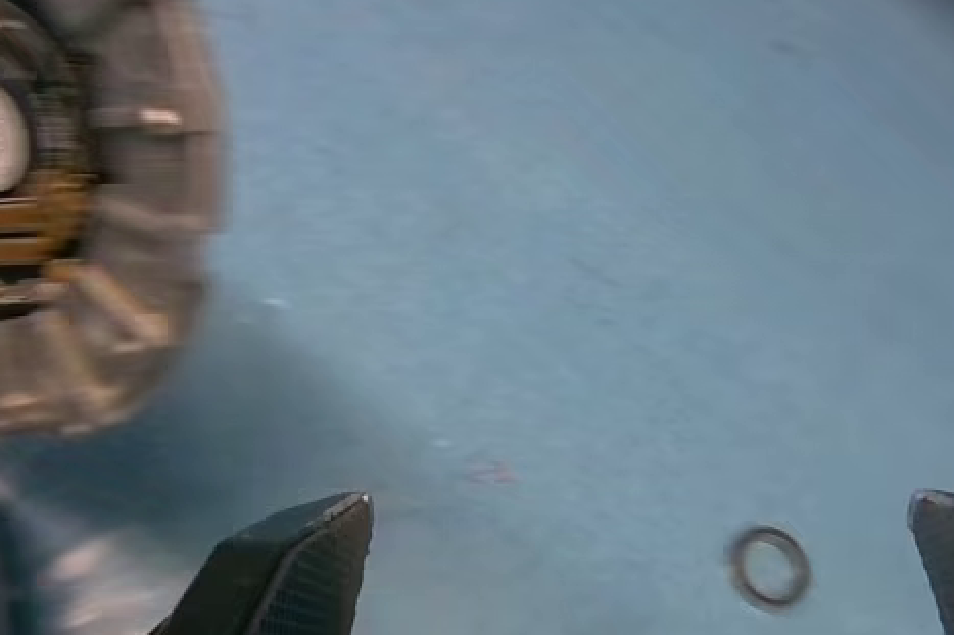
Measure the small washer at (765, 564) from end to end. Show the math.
Physical size ≈ 2.5 cm
Endpoints: (740, 531), (794, 603)
Size in pixels = √((794 − 740)² + (603 − 531)²) = 90 px
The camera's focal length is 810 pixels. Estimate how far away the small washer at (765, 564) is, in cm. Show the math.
Distance from the camera = focal length × physical size / size in pixels = 810 × 2.5 / 90 = 22.5 cm
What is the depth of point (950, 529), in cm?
9.7
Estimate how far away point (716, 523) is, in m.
0.231
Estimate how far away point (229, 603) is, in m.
0.071
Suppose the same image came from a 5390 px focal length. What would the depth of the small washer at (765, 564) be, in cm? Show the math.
Distance from the camera = focal length × physical size / size in pixels = 5390 × 2.5 / 90 = 149.7 cm
